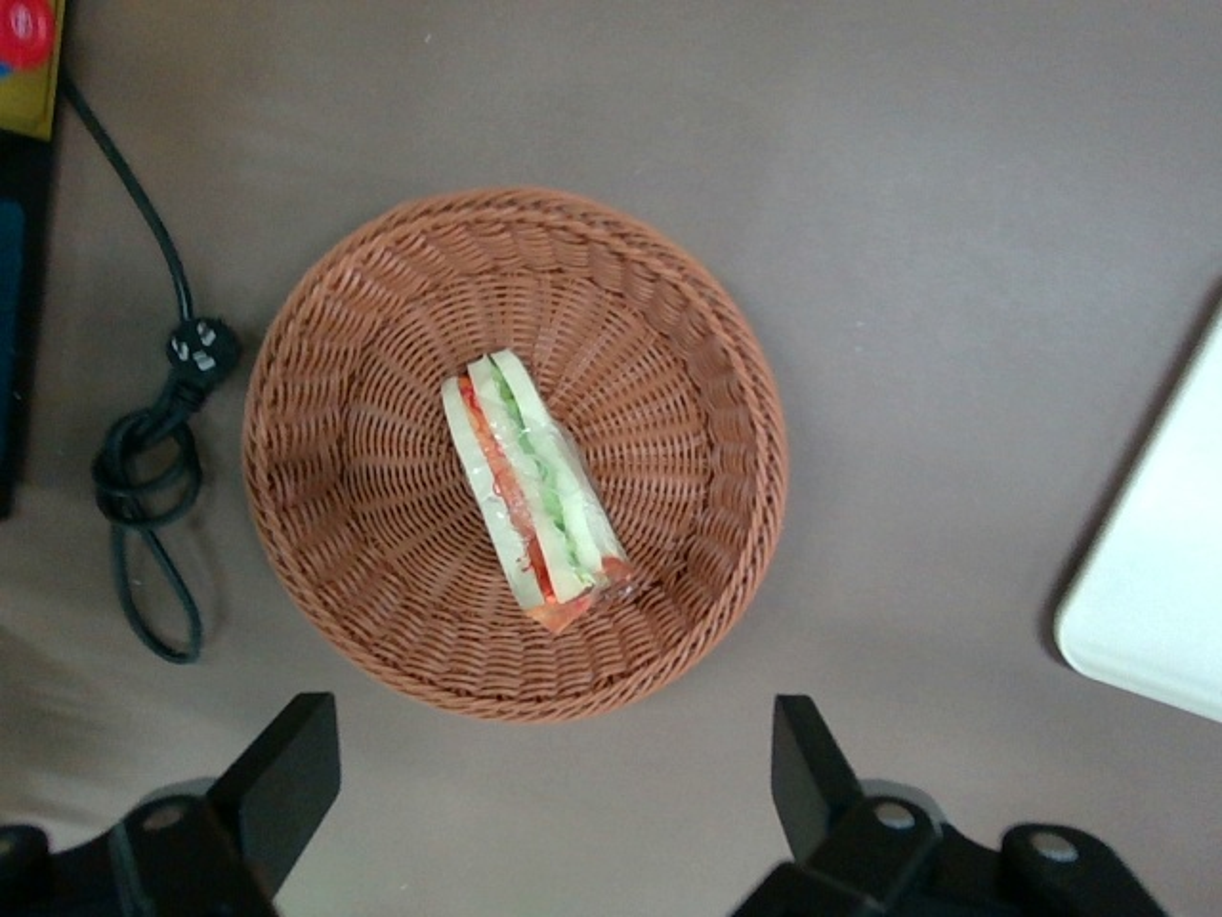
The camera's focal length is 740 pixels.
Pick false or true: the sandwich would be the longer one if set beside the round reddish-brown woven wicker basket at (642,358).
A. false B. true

A

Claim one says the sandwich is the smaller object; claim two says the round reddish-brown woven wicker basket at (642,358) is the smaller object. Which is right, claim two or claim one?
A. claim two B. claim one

B

